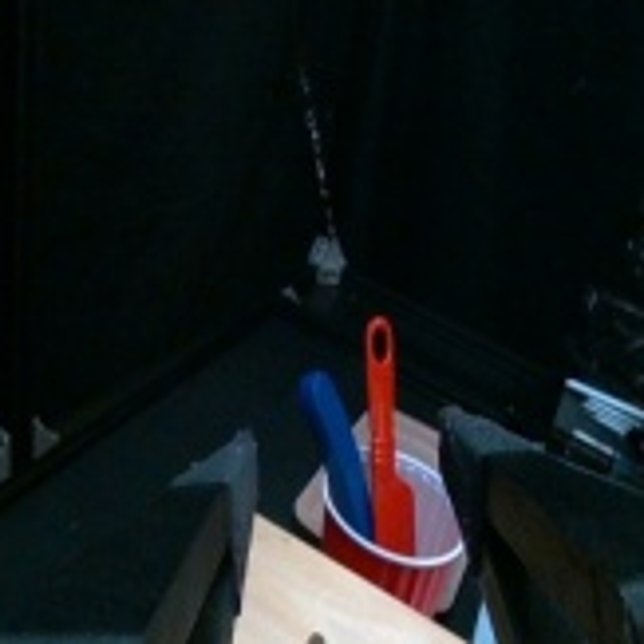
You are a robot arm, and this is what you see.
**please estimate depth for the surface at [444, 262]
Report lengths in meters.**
Around 0.915 m.

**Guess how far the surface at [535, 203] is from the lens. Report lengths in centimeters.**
Around 84.8 cm.

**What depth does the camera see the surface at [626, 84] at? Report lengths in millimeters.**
Around 776 mm.

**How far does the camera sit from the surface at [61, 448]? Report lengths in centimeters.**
Around 48.8 cm.

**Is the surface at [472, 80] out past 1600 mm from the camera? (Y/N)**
N.

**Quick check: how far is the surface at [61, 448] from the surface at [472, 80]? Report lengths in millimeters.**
Around 640 mm.

